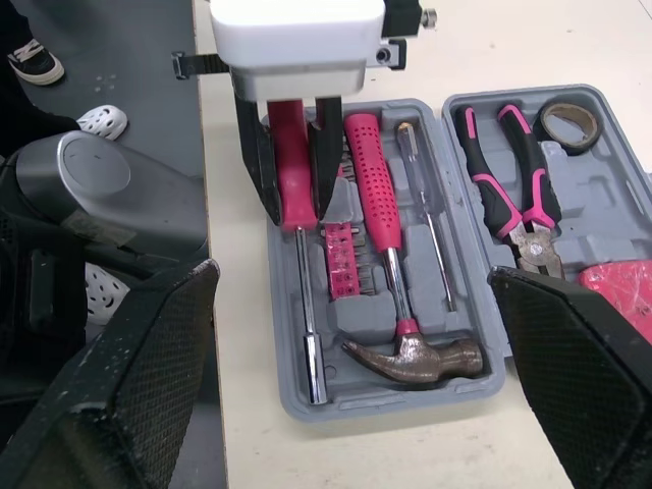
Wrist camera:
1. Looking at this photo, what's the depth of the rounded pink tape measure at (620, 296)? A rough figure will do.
The rounded pink tape measure at (620, 296) sits about 23 centimetres away.
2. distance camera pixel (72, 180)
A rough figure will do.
Approximately 33 centimetres.
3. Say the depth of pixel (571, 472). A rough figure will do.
7 centimetres, roughly.
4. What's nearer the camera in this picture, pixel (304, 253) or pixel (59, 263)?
That's pixel (304, 253).
